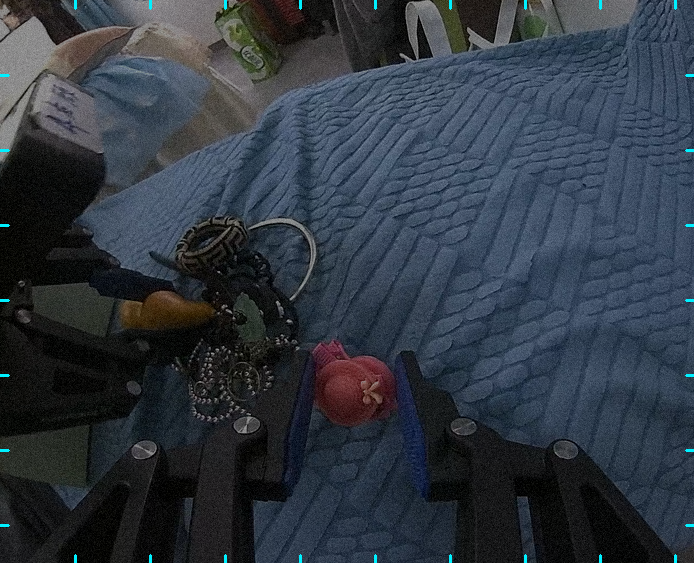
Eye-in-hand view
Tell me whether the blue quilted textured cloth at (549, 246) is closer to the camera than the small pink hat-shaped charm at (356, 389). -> no
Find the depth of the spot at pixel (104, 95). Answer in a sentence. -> The camera depth at the spot at pixel (104, 95) is 44.8 cm.
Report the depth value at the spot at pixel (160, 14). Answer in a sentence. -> The spot at pixel (160, 14) lies at roughly 146.1 cm from the camera.
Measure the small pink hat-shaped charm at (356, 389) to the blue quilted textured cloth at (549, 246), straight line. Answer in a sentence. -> In the real scene, the small pink hat-shaped charm at (356, 389) and the blue quilted textured cloth at (549, 246) are separated by 10.9 cm, point to point.
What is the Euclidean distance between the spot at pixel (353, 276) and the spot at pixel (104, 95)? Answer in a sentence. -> The estimated distance from the spot at pixel (104, 95) to the spot at pixel (353, 276) is 63.5 cm.
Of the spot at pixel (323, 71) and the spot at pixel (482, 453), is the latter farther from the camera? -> no
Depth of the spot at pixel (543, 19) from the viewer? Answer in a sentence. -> Relative to the camera, the spot at pixel (543, 19) sits at a depth of 42.4 cm.
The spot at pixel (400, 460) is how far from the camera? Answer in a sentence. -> The camera sees the spot at pixel (400, 460) at a depth of 12.5 cm.
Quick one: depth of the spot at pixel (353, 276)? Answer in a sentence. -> Seen from the camera, the spot at pixel (353, 276) lies at a depth of 16.9 cm.
